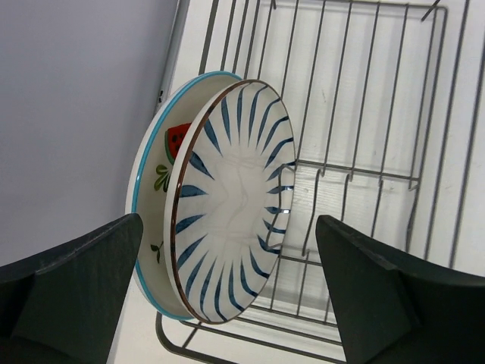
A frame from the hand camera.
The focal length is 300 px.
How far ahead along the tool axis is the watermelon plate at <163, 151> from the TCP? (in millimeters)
around 50 millimeters
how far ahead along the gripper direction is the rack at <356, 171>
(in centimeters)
around 15.1 centimeters
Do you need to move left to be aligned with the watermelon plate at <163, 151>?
yes
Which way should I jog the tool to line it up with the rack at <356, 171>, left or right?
right
